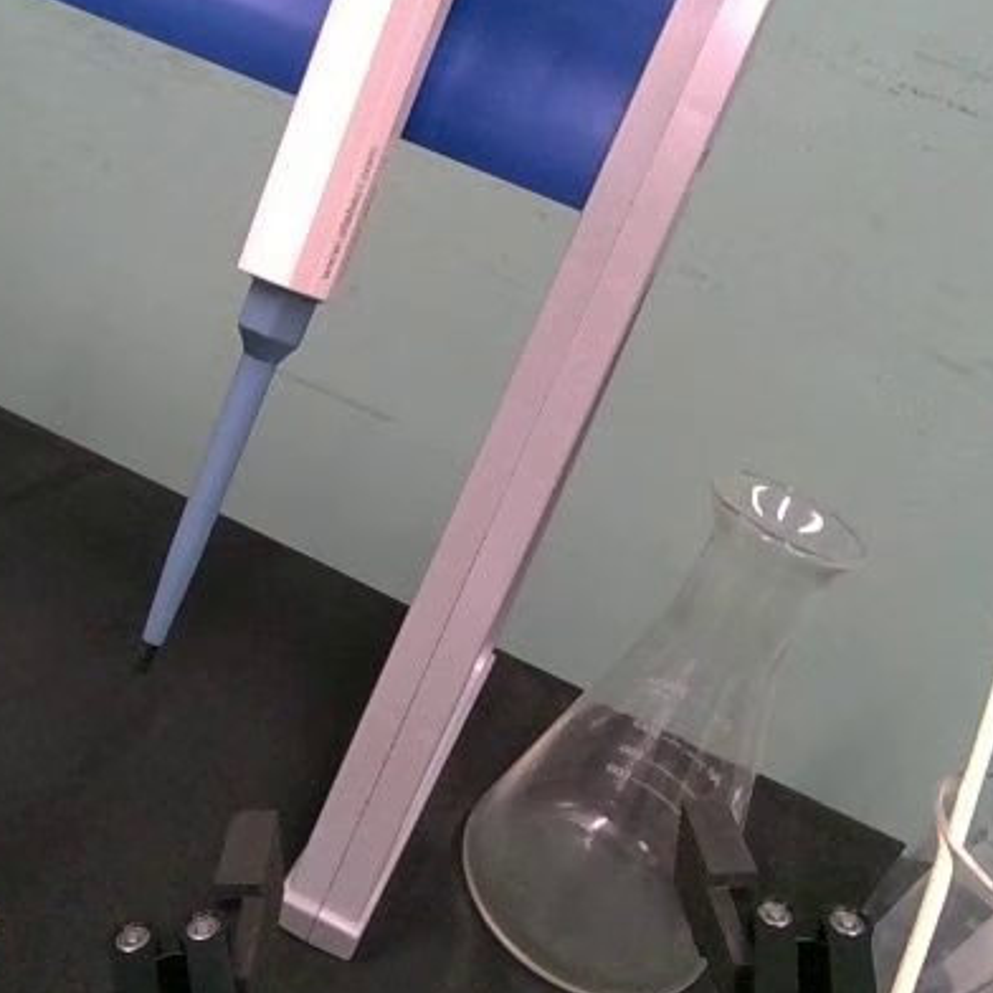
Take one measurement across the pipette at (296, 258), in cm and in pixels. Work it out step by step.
Actual span ≈ 2.4 cm
Endpoints: (248, 239), (339, 275)
Span in pixels = √((339 − 248)² + (275 − 239)²) = 98 px
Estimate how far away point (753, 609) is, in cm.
25.7
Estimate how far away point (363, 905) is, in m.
0.274
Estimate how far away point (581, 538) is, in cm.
68.7
